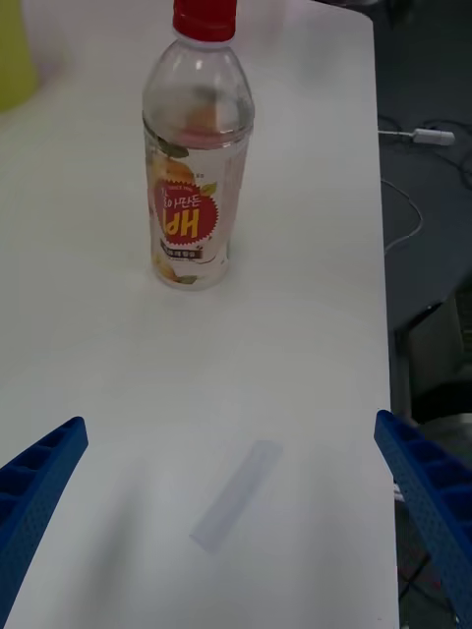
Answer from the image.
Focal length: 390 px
In the real world, the longest dimension of the pale strip seen at (x=237, y=494) is about 8.0 cm.
Width-wise, the pale strip seen at (x=237, y=494) comes in at 1.9 cm.
Straight-line distance, the bottle seen at (x=194, y=157) to the pale strip seen at (x=237, y=494): 21.4 cm.
